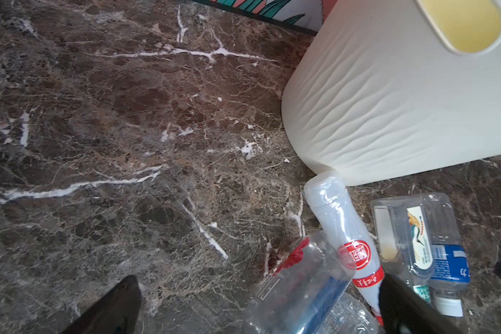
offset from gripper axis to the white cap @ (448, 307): Right: 26.8 cm and down: 25.2 cm.
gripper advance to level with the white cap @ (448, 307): 14.9 cm.
